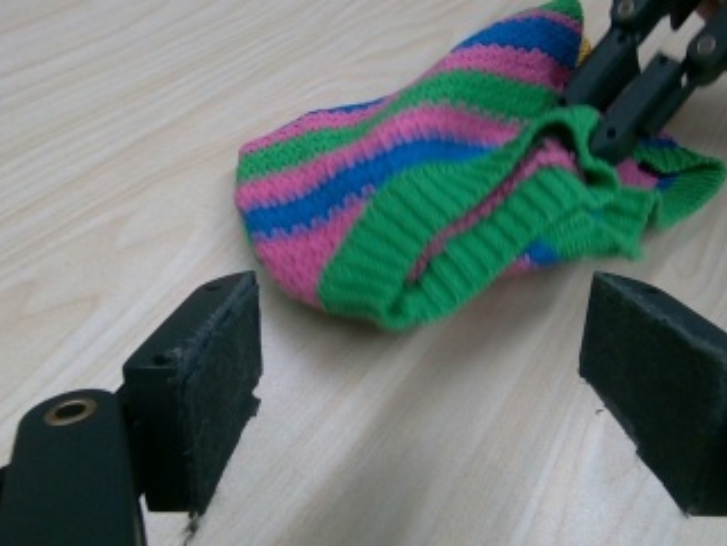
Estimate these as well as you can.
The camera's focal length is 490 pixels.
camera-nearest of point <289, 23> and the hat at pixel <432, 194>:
hat at pixel <432, 194>
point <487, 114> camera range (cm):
17.9
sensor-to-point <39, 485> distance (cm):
5.3
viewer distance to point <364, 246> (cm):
15.1
